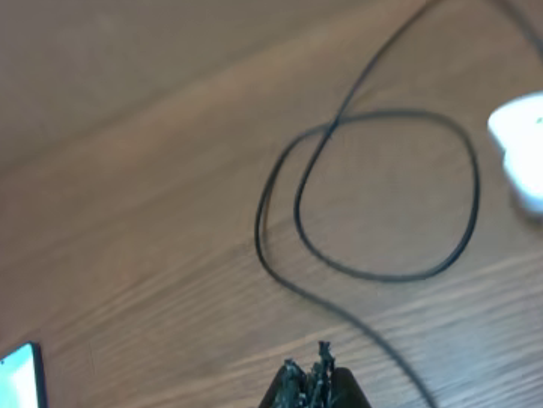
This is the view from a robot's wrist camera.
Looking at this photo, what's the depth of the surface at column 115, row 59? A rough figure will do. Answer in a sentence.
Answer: Its depth is about 607 mm.
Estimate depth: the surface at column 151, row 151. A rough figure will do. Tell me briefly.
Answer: Depth: 607 mm.
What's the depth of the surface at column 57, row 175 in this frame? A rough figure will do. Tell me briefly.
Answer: Roughly 658 mm.
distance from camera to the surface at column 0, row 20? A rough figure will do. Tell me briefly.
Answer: Around 552 mm.
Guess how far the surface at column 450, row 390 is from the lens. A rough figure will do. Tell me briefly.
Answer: Close to 336 mm.
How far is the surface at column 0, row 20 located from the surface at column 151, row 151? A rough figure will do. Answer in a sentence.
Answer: It comes to 202 mm.
